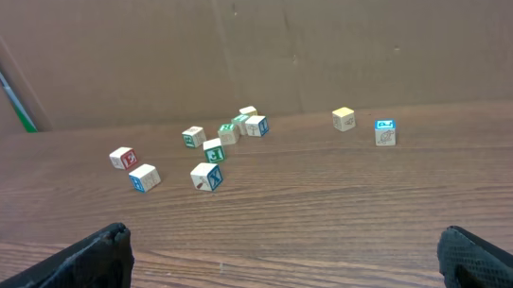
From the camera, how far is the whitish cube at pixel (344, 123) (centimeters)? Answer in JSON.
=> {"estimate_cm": 54.2}
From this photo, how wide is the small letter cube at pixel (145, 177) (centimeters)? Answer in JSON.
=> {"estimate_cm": 4.1}
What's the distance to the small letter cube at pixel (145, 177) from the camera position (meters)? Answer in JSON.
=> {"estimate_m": 0.476}
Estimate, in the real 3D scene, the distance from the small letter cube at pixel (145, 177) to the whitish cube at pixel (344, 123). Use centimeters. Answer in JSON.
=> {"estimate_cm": 33.9}
